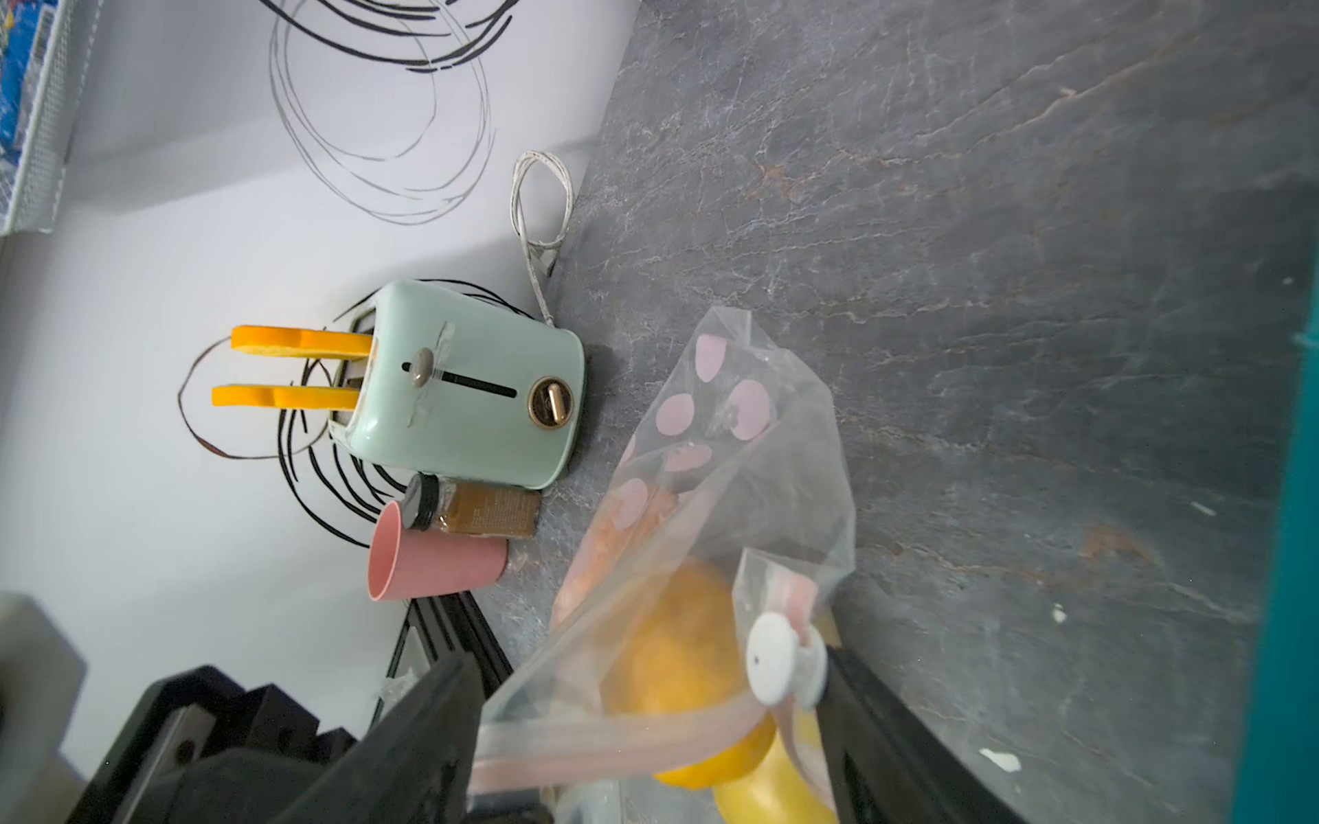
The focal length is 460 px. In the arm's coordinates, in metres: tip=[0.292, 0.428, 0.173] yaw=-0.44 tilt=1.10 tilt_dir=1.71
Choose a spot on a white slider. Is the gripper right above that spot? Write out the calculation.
White slider: at (775, 659)
Spot straight below the gripper: (919, 641)
Gap right in the picture: about 0.024 m, ignoring height (the point only appears left of the landing spot because of the viewpoint)
Gap up in the picture: about 0.003 m
Picture right, in the arm's axes = (cos(yaw), sin(yaw)) = (cos(-0.44), sin(-0.44)) = (0.905, -0.426)
Picture up, in the arm's axes = (-sin(yaw), cos(yaw)) = (0.426, 0.905)
Move = gap right * picture right + gap up * picture up = 0.024 * (0.905, -0.426) + 0.003 * (0.426, 0.905) = (0.023, -0.008) m
Goal = tip + move = (0.292, 0.428) + (0.023, -0.008) = (0.315, 0.420) m
Distance to move = sqrt(0.023^2 + (-0.008)^2) = 0.024 m
Lined up (within 0.02 m)? 0.024 >= 0.02, so no
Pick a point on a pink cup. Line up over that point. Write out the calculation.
Pink cup: at (429, 564)
Spot straight below the gripper: (919, 641)
Gap right in the picture: about -0.341 m
Gap up in the picture: about 0.039 m
Picture right, in the arm's axes = (cos(yaw), sin(yaw)) = (cos(-0.44), sin(-0.44)) = (0.905, -0.426)
Picture up, in the arm's axes = (-sin(yaw), cos(yaw)) = (0.426, 0.905)
Move = gap right * picture right + gap up * picture up = -0.341 * (0.905, -0.426) + 0.039 * (0.426, 0.905) = (-0.292, 0.181) m
Goal = tip + move = (0.292, 0.428) + (-0.292, 0.181) = (0.000, 0.609) m
Distance to move = sqrt((-0.292)^2 + 0.181^2) = 0.344 m
Lined up to begin with (within 0.02 m)? 0.344 >= 0.02, so no
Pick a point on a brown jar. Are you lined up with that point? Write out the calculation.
Brown jar: at (478, 509)
Spot straight below the gripper: (919, 641)
Gap right in the picture: about -0.302 m
Gap up in the picture: about 0.080 m
Picture right, in the arm's axes = (cos(yaw), sin(yaw)) = (cos(-0.44), sin(-0.44)) = (0.905, -0.426)
Picture up, in the arm's axes = (-sin(yaw), cos(yaw)) = (0.426, 0.905)
Move = gap right * picture right + gap up * picture up = -0.302 * (0.905, -0.426) + 0.080 * (0.426, 0.905) = (-0.239, 0.201) m
Goal = tip + move = (0.292, 0.428) + (-0.239, 0.201) = (0.053, 0.629) m
Distance to move = sqrt((-0.239)^2 + 0.201^2) = 0.312 m
Lined up (within 0.02 m)? 0.312 >= 0.02, so no
